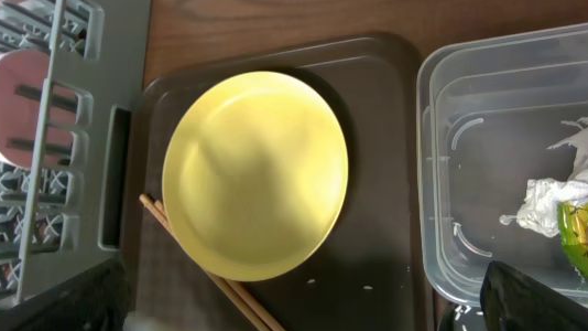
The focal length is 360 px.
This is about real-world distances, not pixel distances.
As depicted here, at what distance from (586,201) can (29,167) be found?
17.83 inches

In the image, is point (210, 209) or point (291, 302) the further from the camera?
point (210, 209)

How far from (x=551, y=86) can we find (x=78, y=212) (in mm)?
403

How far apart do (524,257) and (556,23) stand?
173 millimetres

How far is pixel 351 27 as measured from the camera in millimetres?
321

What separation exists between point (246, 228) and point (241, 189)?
0.121 feet

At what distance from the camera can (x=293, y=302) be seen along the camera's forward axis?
30.2 centimetres

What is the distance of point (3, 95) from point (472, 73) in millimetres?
383

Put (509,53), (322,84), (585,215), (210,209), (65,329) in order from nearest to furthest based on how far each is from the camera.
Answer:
(65,329), (509,53), (585,215), (322,84), (210,209)

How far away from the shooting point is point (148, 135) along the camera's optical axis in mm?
393

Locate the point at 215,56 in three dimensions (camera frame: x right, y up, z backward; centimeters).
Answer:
(-8.3, 11.5, -37.7)

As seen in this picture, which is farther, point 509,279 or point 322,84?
point 322,84

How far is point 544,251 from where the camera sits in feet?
0.776

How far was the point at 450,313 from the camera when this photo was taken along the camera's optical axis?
0.256m

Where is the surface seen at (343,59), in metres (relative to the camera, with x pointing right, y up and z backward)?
(0.044, 0.095, -0.318)

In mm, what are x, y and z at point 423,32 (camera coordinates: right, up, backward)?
(109, 111, -295)

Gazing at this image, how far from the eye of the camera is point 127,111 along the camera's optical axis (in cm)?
39.1

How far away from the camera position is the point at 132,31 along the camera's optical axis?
1.320 ft

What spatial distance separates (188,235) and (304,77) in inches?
7.24

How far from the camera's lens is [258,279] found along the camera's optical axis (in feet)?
0.990

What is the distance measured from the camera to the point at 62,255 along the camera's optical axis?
322 millimetres

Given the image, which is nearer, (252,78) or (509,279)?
(509,279)

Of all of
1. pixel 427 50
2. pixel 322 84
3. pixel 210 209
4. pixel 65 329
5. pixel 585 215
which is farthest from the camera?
pixel 210 209
